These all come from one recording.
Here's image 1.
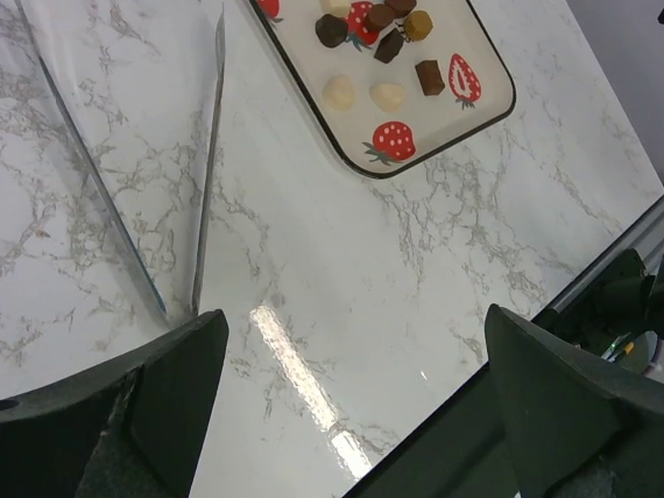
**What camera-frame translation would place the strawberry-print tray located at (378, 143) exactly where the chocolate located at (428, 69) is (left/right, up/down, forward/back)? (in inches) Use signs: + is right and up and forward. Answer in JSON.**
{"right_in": 2.1, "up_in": 3.5, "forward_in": 1.2}

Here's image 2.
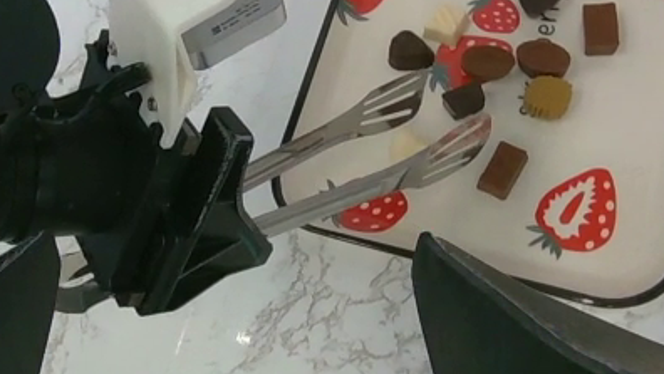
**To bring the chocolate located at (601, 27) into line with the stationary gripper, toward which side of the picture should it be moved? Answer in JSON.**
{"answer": "left"}

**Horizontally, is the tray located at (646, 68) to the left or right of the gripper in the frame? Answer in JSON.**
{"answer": "right"}

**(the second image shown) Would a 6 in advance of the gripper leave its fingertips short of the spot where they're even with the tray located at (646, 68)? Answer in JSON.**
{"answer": true}

